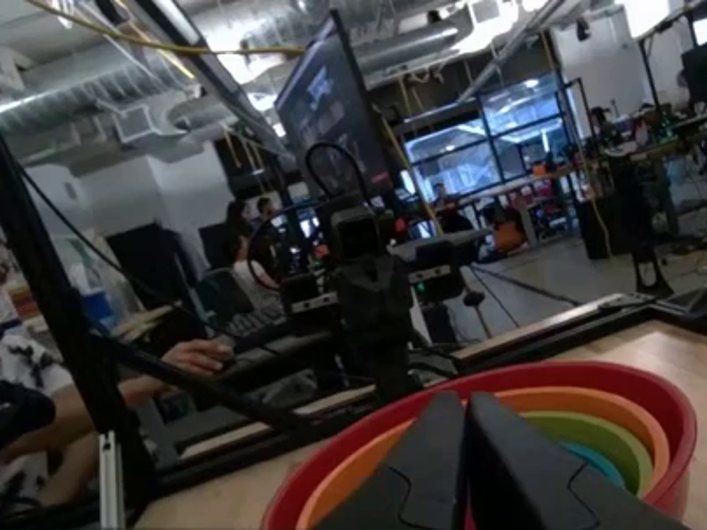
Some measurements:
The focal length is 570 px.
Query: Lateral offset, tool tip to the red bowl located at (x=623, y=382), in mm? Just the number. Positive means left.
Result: -117
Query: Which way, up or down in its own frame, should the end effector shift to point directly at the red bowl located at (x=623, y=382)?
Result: down
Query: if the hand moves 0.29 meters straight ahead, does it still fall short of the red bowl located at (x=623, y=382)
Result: no
